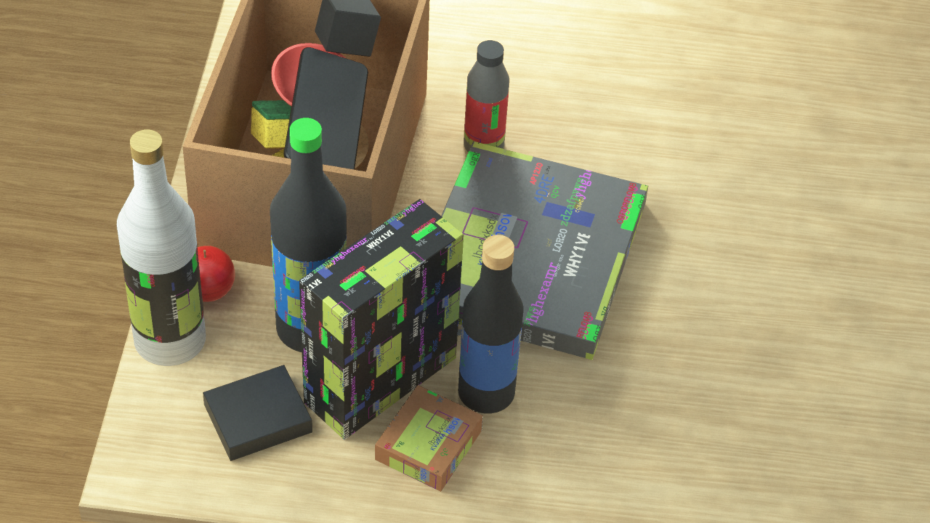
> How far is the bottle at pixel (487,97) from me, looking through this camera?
7.1 feet
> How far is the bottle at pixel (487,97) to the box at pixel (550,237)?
0.6 feet
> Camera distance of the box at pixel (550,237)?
7.0 feet
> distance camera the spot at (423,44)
7.2 feet
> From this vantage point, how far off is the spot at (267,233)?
6.9 feet
